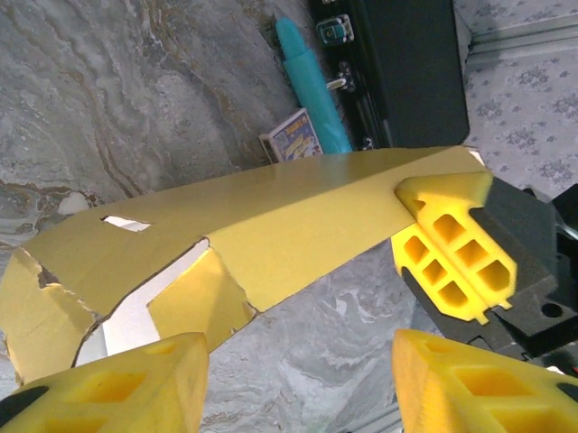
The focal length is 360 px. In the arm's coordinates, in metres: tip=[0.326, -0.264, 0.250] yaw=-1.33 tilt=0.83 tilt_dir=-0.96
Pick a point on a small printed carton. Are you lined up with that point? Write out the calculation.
Small printed carton: at (293, 135)
Going straight down, the gripper lands at: (70, 226)
Offset right in the image ≈ 0.205 m
Offset up in the image ≈ 0.070 m
Image right, in the arm's axes = (cos(yaw), sin(yaw)) = (cos(-1.33), sin(-1.33)) = (0.238, -0.971)
Image up, in the arm's axes = (-sin(yaw), cos(yaw)) = (0.971, 0.238)
Move = offset right × image right + offset up × image up = 0.205 × (0.238, -0.971) + 0.070 × (0.971, 0.238) = (0.117, -0.182) m
Goal = tip + move = (0.326, -0.264) + (0.117, -0.182) = (0.443, -0.446) m
Length of the move = √(0.117² + (-0.182)²) = 0.216 m
Lined up (within 0.02 m)? 0.216 ≥ 0.02, so no
